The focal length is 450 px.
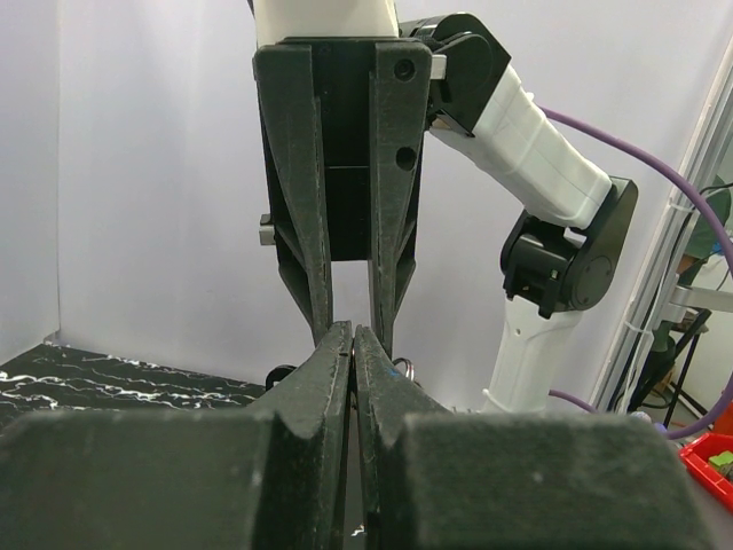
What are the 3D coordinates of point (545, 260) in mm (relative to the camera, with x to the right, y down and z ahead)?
(181, -17, 430)

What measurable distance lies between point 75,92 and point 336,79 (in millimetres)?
758

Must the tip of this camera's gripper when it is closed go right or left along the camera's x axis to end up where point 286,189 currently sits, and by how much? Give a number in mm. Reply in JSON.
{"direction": "left", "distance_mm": 25}

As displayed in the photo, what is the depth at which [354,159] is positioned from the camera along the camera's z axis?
0.641 feet

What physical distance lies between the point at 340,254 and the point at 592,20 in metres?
0.662

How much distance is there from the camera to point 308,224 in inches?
6.70

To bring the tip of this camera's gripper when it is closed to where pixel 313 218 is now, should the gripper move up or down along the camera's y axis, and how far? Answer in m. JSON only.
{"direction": "up", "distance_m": 0.041}

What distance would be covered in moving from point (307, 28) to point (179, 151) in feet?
2.120

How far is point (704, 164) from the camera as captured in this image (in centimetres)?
68.5

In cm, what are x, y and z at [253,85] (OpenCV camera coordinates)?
(-16.4, -30.4, 70.1)

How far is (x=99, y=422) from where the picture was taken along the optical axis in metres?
0.033

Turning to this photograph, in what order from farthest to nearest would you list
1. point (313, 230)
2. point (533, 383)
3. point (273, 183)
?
1. point (533, 383)
2. point (273, 183)
3. point (313, 230)

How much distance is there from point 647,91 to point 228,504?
836mm

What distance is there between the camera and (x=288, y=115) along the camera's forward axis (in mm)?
169

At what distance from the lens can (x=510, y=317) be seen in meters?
0.475

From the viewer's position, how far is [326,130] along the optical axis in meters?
0.187

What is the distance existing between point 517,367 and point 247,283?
50.0 cm

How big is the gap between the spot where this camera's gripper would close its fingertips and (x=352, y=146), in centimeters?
8.6

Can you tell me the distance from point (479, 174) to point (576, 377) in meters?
0.425

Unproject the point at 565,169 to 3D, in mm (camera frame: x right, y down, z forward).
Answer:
(173, -92, 373)

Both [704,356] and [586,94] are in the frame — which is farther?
[704,356]

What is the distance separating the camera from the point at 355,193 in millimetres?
204

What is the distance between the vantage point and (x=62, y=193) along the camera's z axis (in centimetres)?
79.2

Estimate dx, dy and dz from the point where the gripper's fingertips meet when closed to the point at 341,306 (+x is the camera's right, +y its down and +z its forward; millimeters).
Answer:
(-27, 31, 656)

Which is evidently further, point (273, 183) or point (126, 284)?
point (126, 284)

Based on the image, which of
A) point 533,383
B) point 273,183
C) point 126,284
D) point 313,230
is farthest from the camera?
point 126,284

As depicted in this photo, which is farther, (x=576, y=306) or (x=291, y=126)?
(x=576, y=306)
